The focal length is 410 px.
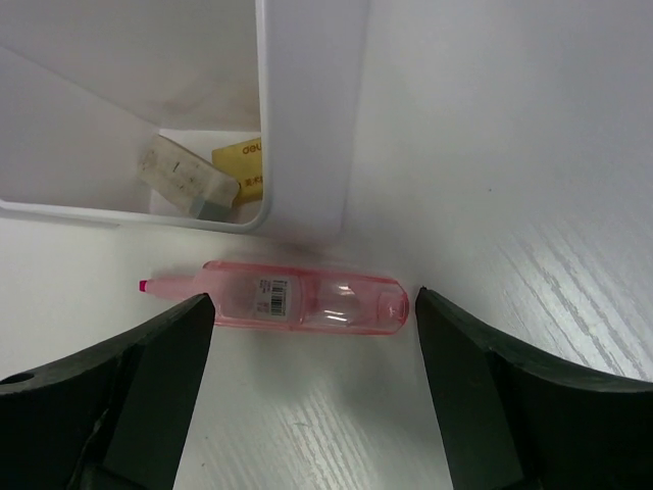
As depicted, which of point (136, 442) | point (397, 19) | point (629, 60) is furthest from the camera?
point (397, 19)

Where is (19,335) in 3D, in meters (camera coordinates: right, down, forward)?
(-0.156, 0.044, 0.201)

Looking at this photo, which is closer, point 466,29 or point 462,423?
point 462,423

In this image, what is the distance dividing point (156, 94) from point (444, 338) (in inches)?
5.03

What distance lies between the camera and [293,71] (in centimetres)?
9.5

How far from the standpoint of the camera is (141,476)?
0.300 ft

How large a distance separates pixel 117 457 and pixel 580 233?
0.485ft

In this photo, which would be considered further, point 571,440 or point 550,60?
point 550,60

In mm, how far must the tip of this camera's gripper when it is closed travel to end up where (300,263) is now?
20

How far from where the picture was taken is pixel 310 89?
10.7 centimetres

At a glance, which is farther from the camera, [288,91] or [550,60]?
[550,60]

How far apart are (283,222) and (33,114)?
0.310 feet

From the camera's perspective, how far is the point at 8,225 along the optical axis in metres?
0.209

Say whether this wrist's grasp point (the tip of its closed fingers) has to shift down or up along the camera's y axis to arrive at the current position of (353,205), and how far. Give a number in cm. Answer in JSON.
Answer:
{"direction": "up", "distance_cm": 3.6}

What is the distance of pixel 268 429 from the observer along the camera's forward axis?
162 millimetres

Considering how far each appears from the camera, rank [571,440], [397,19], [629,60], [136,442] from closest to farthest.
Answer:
[571,440] → [136,442] → [629,60] → [397,19]

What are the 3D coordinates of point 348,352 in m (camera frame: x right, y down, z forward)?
(0.008, 0.040, 0.155)

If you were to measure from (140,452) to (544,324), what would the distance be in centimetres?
12.7

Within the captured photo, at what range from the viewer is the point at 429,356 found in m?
0.133

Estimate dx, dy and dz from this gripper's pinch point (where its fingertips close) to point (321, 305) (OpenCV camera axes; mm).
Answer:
(3, 2, 2)

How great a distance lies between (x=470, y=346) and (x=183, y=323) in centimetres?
7.9

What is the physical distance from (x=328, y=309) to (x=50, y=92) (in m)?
0.120

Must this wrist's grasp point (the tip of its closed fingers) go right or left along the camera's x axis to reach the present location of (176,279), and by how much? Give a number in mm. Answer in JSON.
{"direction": "left", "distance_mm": 62}

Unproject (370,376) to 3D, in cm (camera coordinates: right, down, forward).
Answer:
(1.6, 4.8, 15.2)

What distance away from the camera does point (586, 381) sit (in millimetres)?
66

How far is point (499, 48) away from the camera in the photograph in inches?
5.81

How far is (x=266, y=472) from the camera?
6.33 inches
